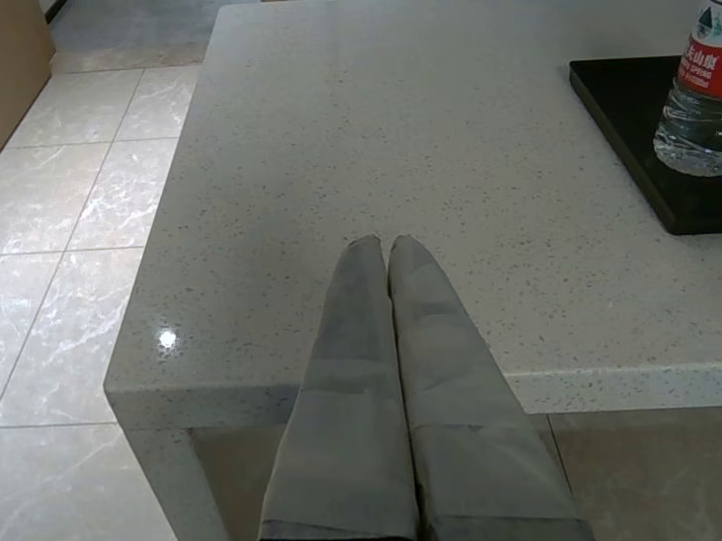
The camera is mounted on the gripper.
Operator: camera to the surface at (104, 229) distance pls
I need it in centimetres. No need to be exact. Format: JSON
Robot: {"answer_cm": 191}
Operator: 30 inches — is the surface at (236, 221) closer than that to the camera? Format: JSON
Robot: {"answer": true}
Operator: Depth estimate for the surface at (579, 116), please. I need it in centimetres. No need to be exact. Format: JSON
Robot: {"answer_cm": 58}
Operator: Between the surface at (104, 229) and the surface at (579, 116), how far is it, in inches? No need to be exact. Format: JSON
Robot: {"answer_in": 65}
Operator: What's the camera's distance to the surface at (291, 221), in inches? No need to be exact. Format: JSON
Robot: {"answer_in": 19}
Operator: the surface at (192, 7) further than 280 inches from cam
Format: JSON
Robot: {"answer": false}
